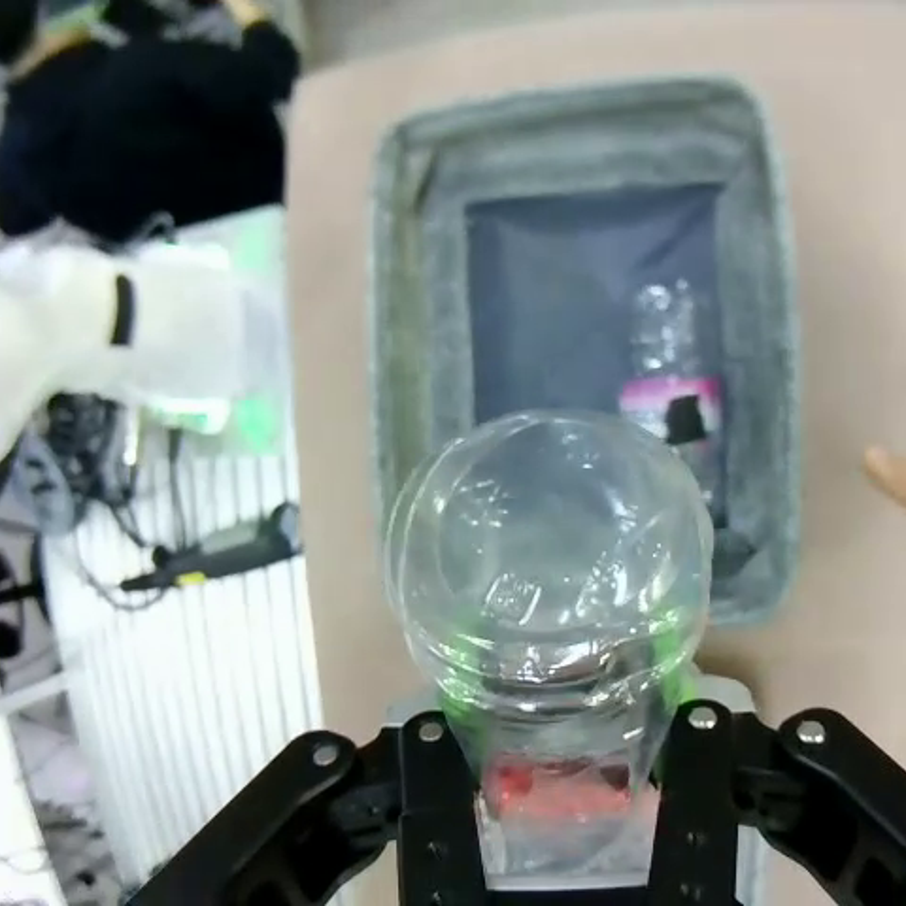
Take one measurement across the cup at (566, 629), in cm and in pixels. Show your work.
True size: about 4.6 cm
Edge pixels: (436, 685), (710, 568)
Apparent size = sqrt((710 - 436)^2 + (685 - 568)^2) = 298 px
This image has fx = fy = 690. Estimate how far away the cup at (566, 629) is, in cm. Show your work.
Depth = focal length * true size / apparent size = 690 * 4.6 / 298 = 10.7 cm
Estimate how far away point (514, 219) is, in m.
0.418
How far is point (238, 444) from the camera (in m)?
0.637
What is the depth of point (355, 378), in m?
0.455
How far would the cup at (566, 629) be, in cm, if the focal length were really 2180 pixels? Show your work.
Depth = focal length * true size / apparent size = 2180 * 4.6 / 298 = 33.7 cm
